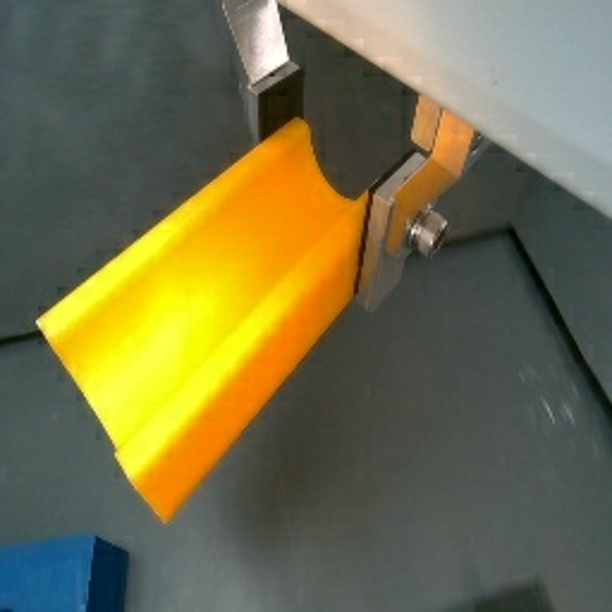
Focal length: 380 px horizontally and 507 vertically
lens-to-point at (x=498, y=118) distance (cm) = 6.6
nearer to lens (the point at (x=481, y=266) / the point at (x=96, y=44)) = point at (x=96, y=44)
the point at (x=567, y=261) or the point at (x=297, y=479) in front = point at (x=297, y=479)
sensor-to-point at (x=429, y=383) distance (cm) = 29.1
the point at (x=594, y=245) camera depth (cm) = 30.2
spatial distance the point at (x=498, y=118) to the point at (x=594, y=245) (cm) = 31.4
